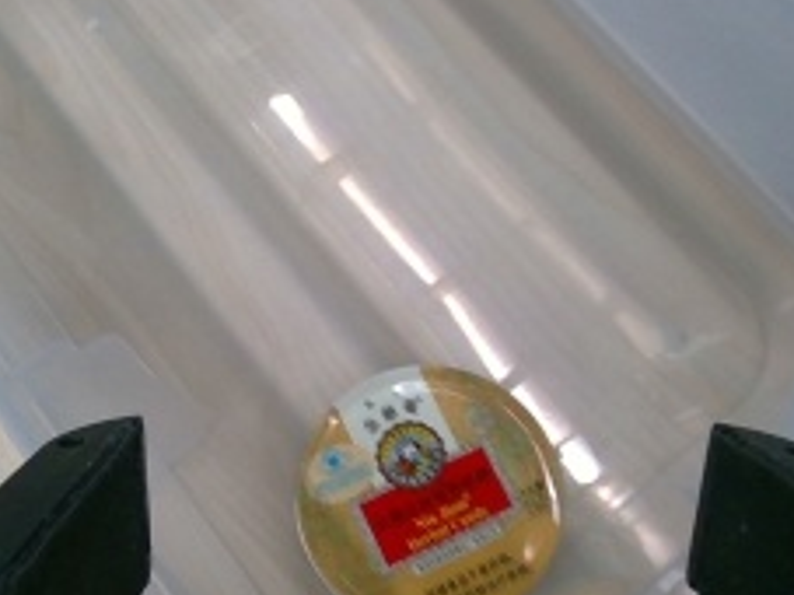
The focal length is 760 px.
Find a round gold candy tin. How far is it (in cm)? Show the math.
Location: (424, 502)
Endpoints: (299, 500), (554, 500)
Apparent size = 554 − 299 = 255 px
Real size ≈ 6.7 cm
Distance from the camera = focal length × real size ÷ apparent size = 760 × 6.7 ÷ 255 = 20.0 cm
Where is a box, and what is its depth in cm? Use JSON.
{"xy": [173, 204], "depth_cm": 24.8}
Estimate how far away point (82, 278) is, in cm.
24.2
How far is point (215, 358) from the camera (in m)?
0.24
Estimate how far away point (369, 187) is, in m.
0.25
